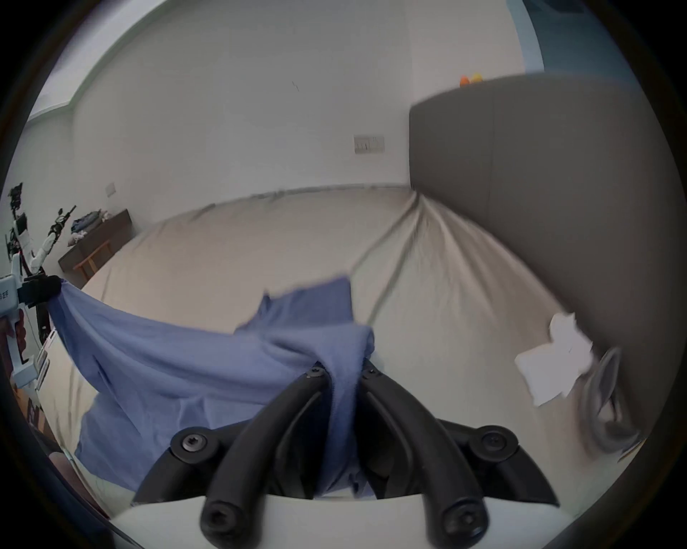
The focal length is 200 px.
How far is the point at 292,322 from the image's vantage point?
1.045 ft

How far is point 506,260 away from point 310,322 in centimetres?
51.6

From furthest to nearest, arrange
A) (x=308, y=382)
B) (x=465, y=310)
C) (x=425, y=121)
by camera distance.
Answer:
(x=425, y=121) → (x=465, y=310) → (x=308, y=382)

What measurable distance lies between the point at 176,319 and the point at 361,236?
52.2 cm

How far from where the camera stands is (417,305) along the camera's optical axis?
0.34 m

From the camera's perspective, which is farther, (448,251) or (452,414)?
(448,251)

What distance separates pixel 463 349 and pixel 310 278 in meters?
0.32

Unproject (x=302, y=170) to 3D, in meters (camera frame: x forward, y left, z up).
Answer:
(1.104, 0.245, 0.630)

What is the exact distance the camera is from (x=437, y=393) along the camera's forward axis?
21.6cm

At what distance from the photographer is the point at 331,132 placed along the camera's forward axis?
98.2cm

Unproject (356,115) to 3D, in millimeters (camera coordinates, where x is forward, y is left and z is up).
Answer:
(925, -73, 911)

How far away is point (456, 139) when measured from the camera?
57.4 centimetres

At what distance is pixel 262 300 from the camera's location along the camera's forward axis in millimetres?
372

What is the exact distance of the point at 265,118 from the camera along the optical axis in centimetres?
88.6

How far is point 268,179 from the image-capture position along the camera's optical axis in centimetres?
111.2

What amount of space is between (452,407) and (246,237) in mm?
718

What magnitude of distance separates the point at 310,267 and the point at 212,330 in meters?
0.25

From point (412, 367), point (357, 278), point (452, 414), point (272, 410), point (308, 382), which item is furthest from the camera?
point (357, 278)

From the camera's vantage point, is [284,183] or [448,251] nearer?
[448,251]

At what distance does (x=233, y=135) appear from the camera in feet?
3.00

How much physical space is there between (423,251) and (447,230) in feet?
0.58

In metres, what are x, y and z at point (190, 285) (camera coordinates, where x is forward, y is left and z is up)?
(0.443, 0.410, -0.027)

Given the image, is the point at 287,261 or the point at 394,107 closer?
the point at 287,261
